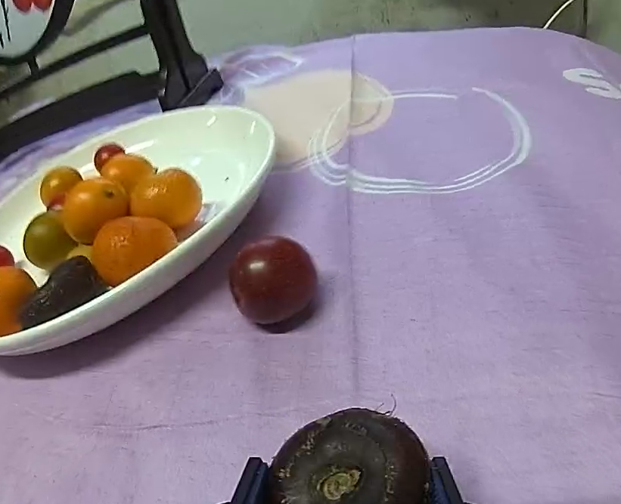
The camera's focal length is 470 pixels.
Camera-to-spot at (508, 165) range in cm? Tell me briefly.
Maybe 25.6 cm.
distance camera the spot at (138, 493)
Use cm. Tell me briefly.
It's 15.2 cm away.
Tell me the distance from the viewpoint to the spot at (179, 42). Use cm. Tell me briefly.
Its depth is about 42.6 cm.
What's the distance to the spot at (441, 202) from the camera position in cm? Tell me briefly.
Around 24.0 cm.
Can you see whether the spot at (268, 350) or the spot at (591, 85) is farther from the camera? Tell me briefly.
The spot at (591, 85) is further.
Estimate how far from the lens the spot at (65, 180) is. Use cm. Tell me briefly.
About 32.5 cm from the camera.
